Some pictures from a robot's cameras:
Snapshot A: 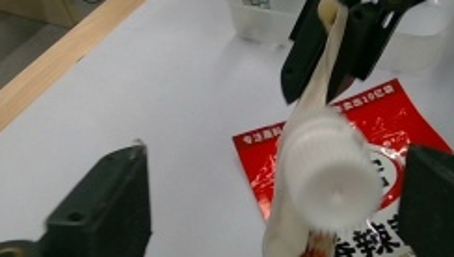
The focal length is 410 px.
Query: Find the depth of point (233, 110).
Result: 38.9 centimeters.
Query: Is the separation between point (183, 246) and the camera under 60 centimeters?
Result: Yep.
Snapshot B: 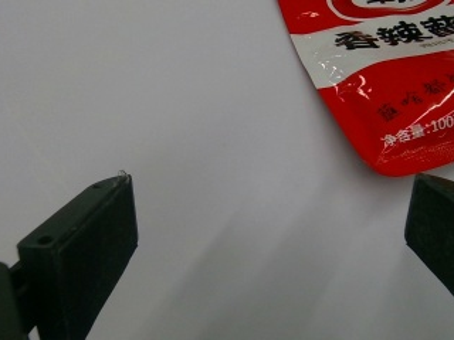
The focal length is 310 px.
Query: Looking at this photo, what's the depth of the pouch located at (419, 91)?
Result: 14.0 centimeters.
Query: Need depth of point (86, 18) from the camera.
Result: 25.4 centimeters.
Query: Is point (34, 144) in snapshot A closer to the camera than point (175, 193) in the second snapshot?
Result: Nope.
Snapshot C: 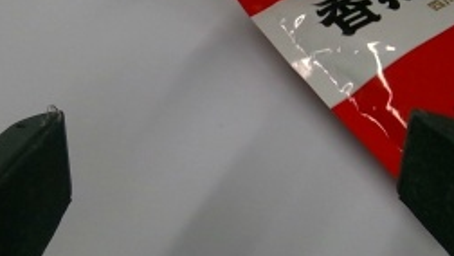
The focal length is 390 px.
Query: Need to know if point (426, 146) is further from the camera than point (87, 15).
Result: Nope.
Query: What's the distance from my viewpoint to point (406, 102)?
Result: 16.7 centimeters.
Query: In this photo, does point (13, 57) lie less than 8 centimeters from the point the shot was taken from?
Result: Nope.
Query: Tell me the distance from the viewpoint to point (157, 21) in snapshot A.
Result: 51.6 centimeters.
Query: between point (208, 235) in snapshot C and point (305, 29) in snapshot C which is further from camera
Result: Point (305, 29) in snapshot C.
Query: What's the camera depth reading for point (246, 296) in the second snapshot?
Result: 12.5 centimeters.
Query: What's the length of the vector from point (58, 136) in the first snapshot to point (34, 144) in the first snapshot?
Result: 2.5 centimeters.
